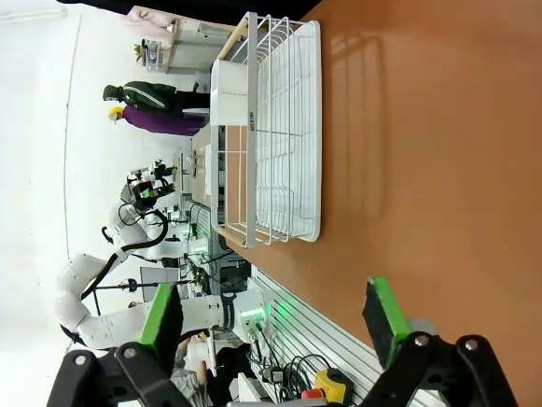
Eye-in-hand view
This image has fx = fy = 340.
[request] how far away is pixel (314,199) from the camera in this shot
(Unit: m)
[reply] 0.61 m
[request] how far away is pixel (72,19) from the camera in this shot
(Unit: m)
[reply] 3.65 m
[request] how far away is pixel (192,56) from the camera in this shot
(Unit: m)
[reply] 4.62 m
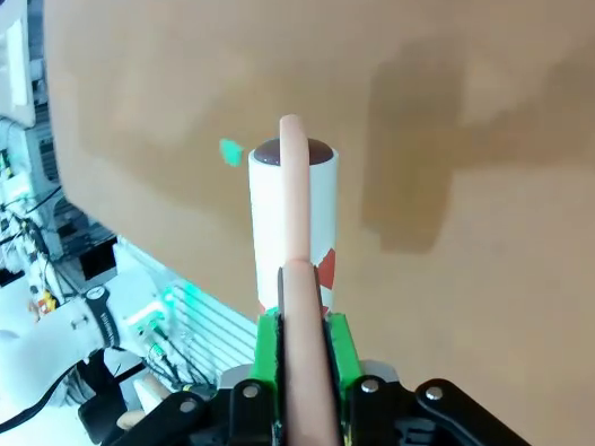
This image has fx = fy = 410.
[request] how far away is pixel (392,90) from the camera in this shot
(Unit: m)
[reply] 0.25 m
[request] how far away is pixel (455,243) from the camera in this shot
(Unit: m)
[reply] 0.26 m
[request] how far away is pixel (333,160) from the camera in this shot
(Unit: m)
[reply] 0.20 m
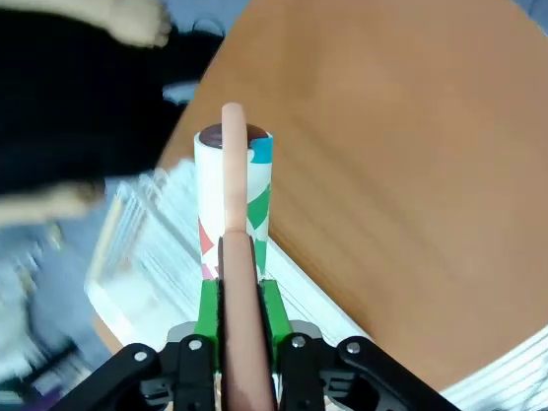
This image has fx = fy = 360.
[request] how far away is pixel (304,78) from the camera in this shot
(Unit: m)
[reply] 0.44 m
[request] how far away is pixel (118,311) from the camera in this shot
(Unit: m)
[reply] 0.57 m
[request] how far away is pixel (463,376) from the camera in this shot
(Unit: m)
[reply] 0.45 m
